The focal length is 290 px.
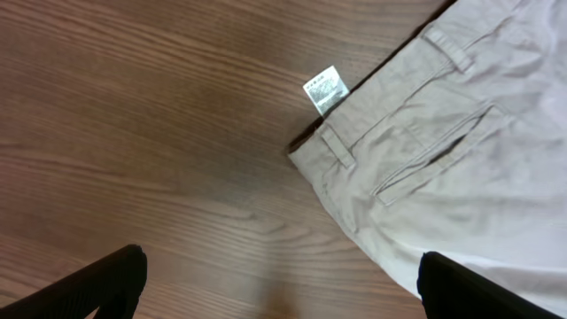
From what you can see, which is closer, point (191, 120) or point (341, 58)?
point (341, 58)

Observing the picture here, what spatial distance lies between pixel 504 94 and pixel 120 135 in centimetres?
40.4

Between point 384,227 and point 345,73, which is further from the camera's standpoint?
point 384,227

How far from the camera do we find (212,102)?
0.300 metres

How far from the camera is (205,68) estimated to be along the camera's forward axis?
29.2 cm

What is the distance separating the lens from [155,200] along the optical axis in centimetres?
33.1

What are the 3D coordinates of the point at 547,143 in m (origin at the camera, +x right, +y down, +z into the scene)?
(0.273, -0.018, 0.296)

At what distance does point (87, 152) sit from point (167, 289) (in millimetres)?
191

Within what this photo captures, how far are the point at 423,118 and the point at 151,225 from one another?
12.90 inches

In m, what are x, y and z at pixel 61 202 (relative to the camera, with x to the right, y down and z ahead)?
(-0.263, 0.050, 0.336)

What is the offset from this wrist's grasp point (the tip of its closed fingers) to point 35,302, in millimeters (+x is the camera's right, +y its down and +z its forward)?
(-50, -5, -37)

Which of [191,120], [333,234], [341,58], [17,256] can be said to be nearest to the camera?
[341,58]

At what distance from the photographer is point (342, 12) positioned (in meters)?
0.274

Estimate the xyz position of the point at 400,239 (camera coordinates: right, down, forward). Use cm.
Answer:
(13.0, 8.9, 32.3)

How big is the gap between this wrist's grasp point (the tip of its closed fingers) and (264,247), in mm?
256

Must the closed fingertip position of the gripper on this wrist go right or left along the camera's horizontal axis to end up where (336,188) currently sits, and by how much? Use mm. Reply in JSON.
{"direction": "right", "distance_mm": 55}

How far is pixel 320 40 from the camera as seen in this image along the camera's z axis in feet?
0.922

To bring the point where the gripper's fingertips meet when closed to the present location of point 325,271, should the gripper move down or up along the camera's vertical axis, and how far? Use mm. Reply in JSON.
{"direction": "down", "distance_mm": 100}

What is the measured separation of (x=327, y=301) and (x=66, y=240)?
1.082ft

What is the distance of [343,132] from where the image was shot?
0.300 m

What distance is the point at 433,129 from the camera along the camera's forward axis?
298 millimetres

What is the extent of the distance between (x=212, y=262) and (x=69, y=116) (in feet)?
0.750

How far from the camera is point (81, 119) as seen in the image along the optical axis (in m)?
0.310

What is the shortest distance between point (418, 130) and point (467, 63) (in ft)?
0.257

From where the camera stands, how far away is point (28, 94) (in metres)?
0.305

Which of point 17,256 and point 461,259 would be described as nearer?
point 461,259

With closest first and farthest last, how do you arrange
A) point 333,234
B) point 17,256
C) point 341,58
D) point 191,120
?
point 341,58
point 191,120
point 333,234
point 17,256
